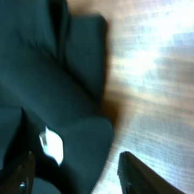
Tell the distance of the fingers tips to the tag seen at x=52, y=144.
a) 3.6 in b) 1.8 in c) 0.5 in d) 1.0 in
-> a
